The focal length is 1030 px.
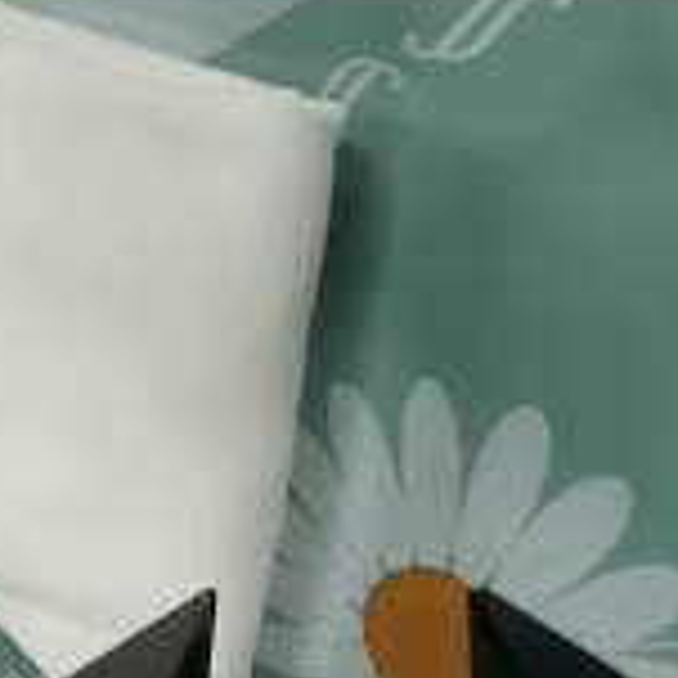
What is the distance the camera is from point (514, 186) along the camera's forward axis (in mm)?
192

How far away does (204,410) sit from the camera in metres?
0.23

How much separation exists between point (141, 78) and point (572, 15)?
0.308 ft

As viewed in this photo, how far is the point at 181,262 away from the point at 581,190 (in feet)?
0.29

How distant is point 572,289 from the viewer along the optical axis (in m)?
0.19

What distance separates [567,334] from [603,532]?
1.53 inches

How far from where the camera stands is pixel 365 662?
9.28 inches

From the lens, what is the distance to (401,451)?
0.719 feet

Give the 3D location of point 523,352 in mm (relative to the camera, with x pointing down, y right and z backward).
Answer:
(3, 35, -197)

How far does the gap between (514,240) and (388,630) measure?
9.5 centimetres

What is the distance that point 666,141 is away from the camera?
17.5 cm

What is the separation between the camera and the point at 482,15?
18.9cm

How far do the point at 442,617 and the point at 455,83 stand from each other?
0.365 ft

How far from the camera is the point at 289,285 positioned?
215 mm

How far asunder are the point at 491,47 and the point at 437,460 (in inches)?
3.22

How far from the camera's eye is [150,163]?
0.748 ft

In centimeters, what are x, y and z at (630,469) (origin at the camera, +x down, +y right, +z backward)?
(2.4, 5.4, -18.9)

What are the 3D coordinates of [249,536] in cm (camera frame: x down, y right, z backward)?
(4.6, -2.1, -23.7)
